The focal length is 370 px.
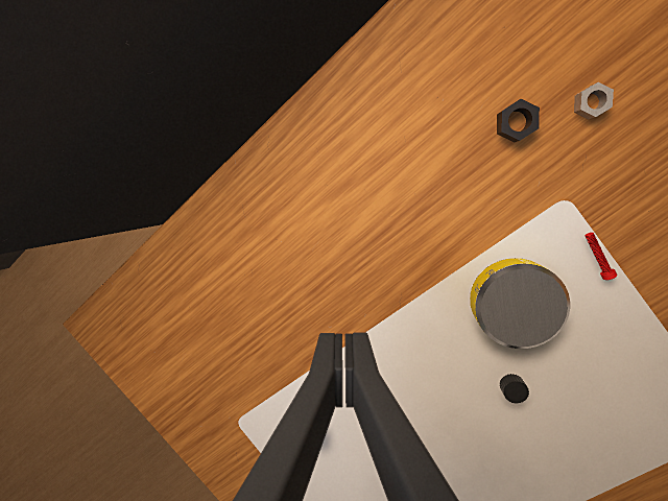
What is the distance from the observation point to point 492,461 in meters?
0.421

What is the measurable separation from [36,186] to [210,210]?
20.4cm

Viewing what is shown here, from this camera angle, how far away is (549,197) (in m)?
0.364

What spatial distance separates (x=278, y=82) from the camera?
0.646 m

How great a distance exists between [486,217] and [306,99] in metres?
0.220

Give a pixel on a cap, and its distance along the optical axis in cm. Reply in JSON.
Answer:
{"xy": [514, 388], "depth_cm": 38.7}

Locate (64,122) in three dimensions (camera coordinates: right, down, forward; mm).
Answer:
(-273, -129, 376)

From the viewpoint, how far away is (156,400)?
18.83 inches

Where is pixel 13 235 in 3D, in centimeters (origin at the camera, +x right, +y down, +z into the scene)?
(-40.9, -1.9, 47.4)

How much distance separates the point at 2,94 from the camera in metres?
0.304

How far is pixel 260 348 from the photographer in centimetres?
44.2

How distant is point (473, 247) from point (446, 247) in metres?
0.027

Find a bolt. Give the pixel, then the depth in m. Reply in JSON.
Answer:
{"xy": [600, 257], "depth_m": 0.357}

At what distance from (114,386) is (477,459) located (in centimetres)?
131.4

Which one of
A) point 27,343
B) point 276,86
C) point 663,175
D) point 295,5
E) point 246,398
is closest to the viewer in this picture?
point 663,175

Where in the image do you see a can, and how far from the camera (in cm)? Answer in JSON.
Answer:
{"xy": [520, 303], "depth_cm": 35.1}

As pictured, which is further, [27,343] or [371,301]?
[27,343]

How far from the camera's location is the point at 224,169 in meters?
0.410

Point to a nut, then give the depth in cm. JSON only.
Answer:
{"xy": [529, 117], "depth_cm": 34.5}

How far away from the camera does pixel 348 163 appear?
1.274ft

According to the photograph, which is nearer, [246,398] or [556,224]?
[556,224]
